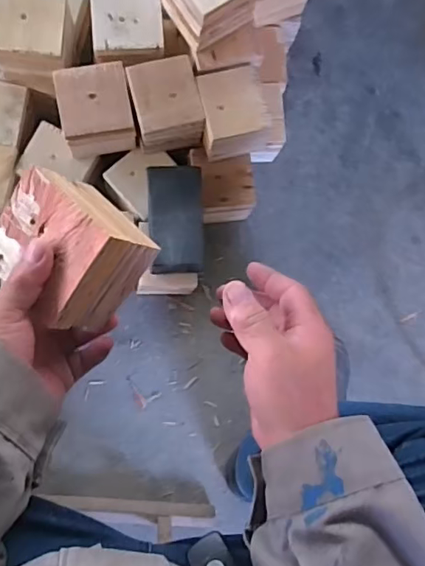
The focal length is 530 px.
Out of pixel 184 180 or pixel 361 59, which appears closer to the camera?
pixel 184 180

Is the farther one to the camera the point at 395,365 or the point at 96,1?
the point at 395,365

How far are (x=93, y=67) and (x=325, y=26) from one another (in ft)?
1.392

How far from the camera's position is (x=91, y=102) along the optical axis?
700mm

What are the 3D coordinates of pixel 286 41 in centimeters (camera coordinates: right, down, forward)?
(11.1, -36.5, 84.0)

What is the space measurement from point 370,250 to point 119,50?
0.477 meters

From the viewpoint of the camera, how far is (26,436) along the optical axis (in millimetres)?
358

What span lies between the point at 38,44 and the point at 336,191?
481 millimetres

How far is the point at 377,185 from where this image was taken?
0.877 m

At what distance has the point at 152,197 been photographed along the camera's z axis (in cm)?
71.9

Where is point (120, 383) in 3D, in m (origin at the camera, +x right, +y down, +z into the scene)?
(-0.139, 0.152, 0.772)

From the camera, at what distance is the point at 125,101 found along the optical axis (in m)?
0.706

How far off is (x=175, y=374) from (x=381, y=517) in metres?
0.498

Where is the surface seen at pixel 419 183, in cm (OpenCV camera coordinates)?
(33.5, -16.0, 89.1)

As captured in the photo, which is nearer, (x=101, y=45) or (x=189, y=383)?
(x=101, y=45)

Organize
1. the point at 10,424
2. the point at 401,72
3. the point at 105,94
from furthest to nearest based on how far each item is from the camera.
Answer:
the point at 401,72 > the point at 105,94 > the point at 10,424

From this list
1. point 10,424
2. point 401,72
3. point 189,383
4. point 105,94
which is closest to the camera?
point 10,424

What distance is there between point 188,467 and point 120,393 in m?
0.150

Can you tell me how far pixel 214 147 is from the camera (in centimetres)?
72.2

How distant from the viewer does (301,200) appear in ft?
2.776

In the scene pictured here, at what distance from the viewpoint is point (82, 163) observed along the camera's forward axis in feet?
2.465

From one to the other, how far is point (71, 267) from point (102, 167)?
1.478ft

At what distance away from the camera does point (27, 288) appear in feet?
1.204
